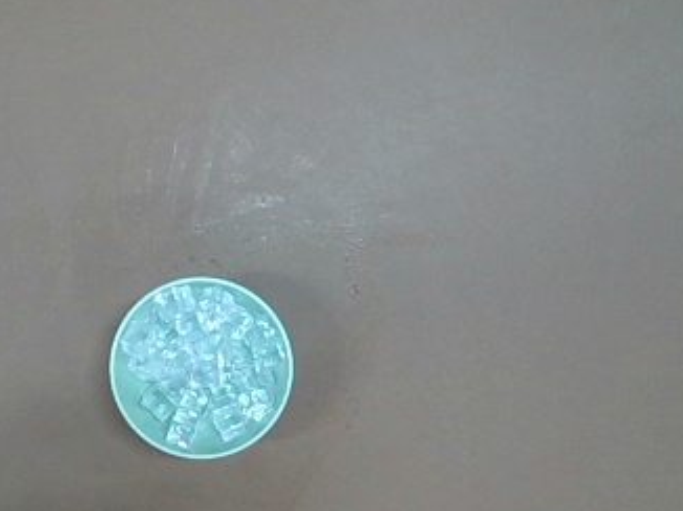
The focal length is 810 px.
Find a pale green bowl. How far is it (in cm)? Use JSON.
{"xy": [128, 386], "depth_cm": 59.8}
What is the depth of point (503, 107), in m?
0.643
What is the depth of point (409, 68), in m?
0.640
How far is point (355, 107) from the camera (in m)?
0.641
